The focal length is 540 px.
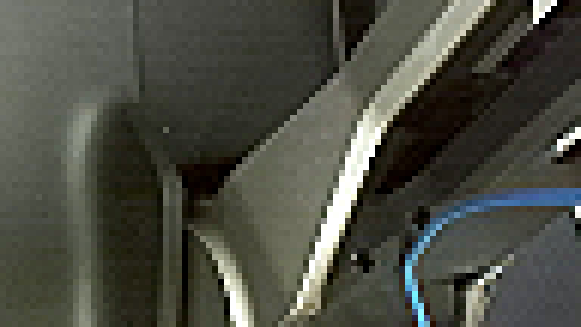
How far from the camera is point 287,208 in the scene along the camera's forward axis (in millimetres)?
228

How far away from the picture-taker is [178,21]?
34.8 cm

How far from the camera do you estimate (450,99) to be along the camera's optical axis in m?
0.213

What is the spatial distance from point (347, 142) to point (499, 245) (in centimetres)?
12.0

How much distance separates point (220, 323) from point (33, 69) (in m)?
0.151

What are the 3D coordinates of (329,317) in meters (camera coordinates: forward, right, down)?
(0.258, 0.019, 0.075)

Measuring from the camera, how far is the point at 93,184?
0.877ft

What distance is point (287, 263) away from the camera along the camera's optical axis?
0.226 metres

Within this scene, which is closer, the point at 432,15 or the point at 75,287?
the point at 432,15

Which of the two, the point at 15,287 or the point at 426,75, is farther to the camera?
the point at 15,287

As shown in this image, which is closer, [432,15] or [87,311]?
[432,15]

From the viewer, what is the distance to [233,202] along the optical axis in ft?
0.828

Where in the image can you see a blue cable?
(420, 305)

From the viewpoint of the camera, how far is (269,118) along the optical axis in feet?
1.268

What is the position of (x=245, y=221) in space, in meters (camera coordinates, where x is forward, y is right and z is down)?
(0.246, -0.021, 0.026)

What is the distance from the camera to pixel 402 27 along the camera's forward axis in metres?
0.196

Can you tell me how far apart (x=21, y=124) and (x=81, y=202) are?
1.84 inches

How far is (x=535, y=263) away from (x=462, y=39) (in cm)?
131.2
